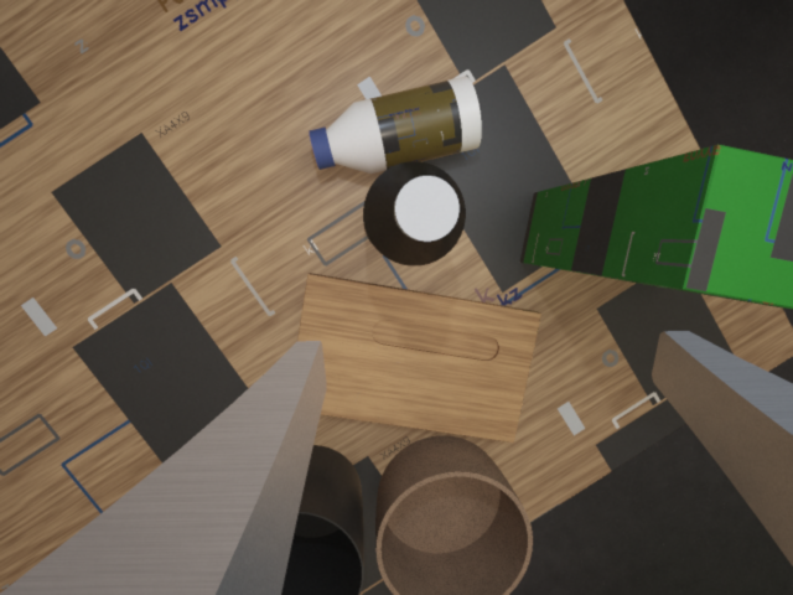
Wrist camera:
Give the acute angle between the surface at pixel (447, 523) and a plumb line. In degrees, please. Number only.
90
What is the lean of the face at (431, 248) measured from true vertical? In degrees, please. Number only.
25
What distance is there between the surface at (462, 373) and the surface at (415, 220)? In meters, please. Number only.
0.225
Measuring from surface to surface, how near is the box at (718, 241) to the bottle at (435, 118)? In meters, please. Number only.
0.065
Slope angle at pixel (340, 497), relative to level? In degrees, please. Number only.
89
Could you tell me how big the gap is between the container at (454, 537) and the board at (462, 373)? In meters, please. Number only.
0.006
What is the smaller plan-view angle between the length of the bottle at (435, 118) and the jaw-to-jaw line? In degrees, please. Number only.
12
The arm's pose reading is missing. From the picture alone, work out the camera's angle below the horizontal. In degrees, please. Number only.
82
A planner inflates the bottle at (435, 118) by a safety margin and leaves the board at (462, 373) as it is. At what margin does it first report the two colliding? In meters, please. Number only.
0.085
